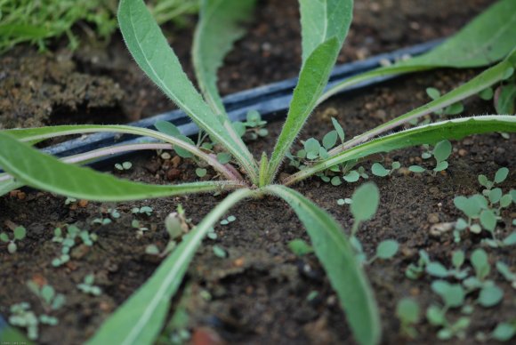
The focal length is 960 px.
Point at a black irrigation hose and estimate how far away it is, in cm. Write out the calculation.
Position in the image: (238, 104)
Edges: (44, 149), (439, 43)
Size in the image = sqrt((439 - 44)^2 + (149 - 43)^2) = 409 px
Physical size: about 29.8 cm
Distance = focal length * physical size / size in the image = 960 * 29.8 / 409 = 69.9 cm
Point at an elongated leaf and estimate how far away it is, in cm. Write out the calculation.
Position in the image: (116, 128)
Edges: (5, 130), (233, 174)
Size in the image = sqrt((233 - 5)^2 + (174 - 130)^2) = 232 px
Physical size: about 14.6 cm
Distance = focal length * physical size / size in the image = 960 * 14.6 / 232 = 60.4 cm
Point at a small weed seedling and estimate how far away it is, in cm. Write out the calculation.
Position in the image: (29, 319)
Edges: (9, 310), (55, 324)
Size in the image = sqrt((55 - 9)^2 + (324 - 310)^2) = 48 px
Physical size: about 2.6 cm
Distance = focal length * physical size / size in the image = 960 * 2.6 / 48 = 52.0 cm
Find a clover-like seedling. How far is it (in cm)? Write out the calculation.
Position in the image: (364, 204)
Edges: (353, 235), (372, 183)
Size in the image = sqrt((372 - 353)^2 + (235 - 183)^2) = 55 px
Physical size: about 3.0 cm
Distance = focal length * physical size / size in the image = 960 * 3.0 / 55 = 52.4 cm
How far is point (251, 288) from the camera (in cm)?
53.9
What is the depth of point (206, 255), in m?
0.555
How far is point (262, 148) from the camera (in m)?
0.665
